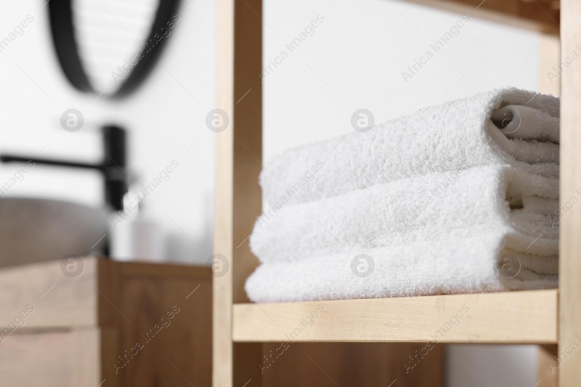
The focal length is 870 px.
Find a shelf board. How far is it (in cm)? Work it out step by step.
Pixel: (406, 319)
Endpoints: (232, 326), (557, 317)
Size in the image = √((557 − 232)² + (326 − 317)²) = 325 px
Physical size ≈ 32.0 cm
Distance from the camera = focal length × physical size ÷ size in the image = 870 × 32.0 ÷ 325 = 85.7 cm
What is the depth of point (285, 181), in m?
1.09
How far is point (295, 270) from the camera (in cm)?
102.7
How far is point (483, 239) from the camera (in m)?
0.82
